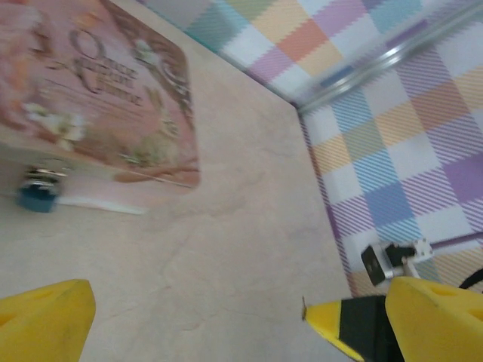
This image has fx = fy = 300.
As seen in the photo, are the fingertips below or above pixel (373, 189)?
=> below
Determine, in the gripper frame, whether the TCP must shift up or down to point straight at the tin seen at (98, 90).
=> up
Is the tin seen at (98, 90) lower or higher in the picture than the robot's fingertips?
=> higher
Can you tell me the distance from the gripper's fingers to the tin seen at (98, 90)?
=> 8.0 in
